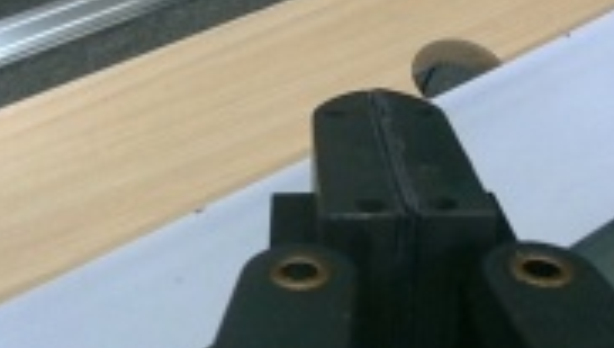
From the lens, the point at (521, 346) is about 0.065 meters away.
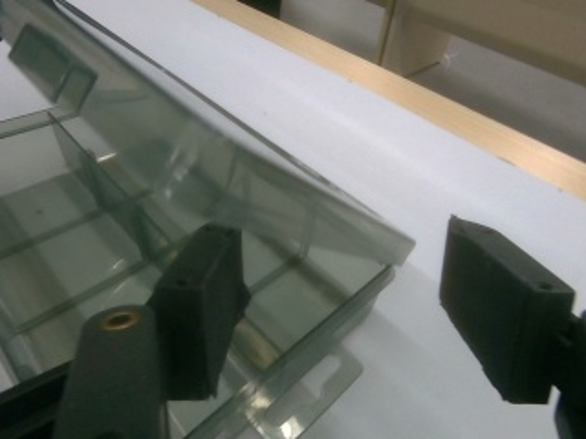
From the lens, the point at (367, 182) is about 0.270 meters away.
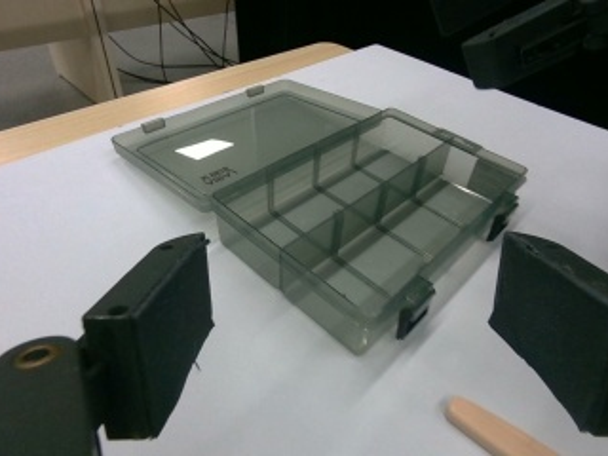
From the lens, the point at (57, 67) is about 1.905 meters away.
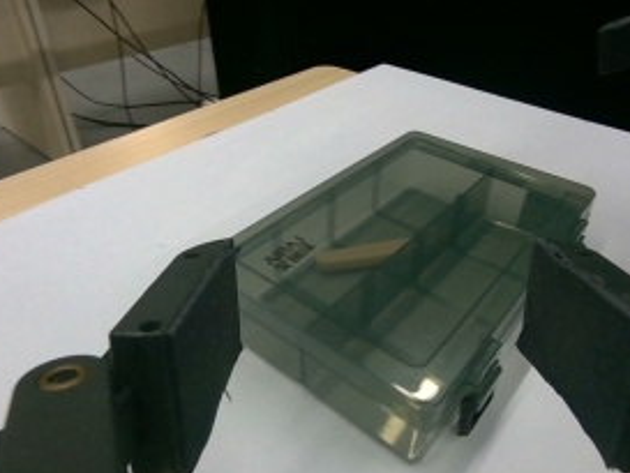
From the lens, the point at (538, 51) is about 0.841 meters away.
